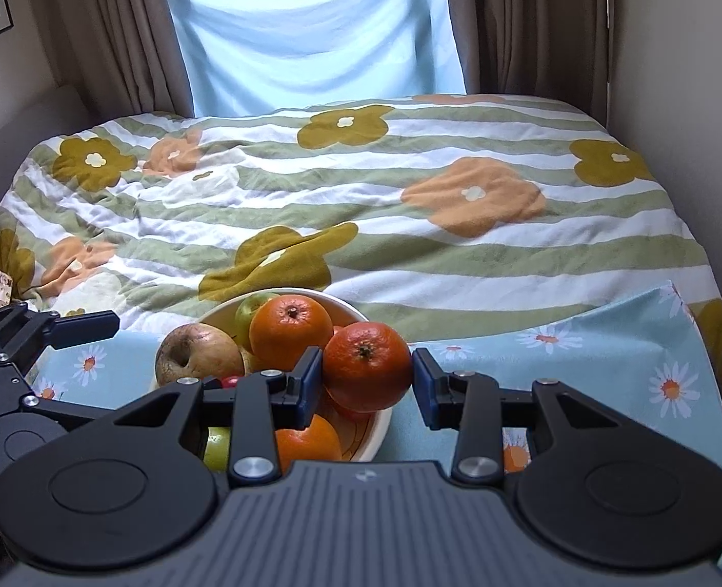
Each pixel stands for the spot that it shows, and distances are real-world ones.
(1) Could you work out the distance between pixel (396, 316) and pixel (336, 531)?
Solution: About 20.7 inches, straight-line.
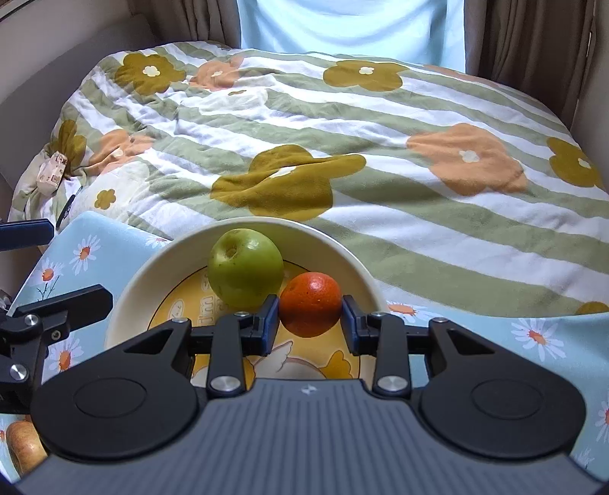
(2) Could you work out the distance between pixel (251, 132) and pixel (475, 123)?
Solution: About 23.7 inches, straight-line.
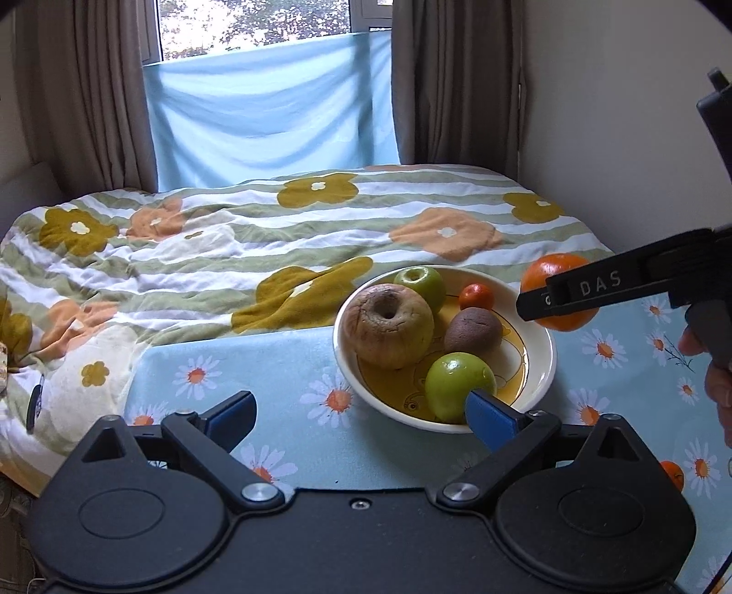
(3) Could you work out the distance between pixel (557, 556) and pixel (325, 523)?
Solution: About 1.6 inches, straight-line.
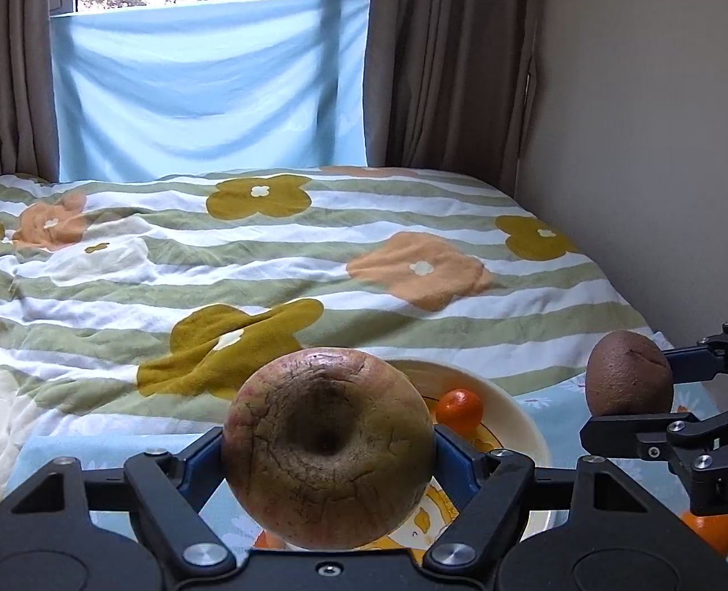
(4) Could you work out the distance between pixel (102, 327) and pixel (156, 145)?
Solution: About 36.8 inches, straight-line.
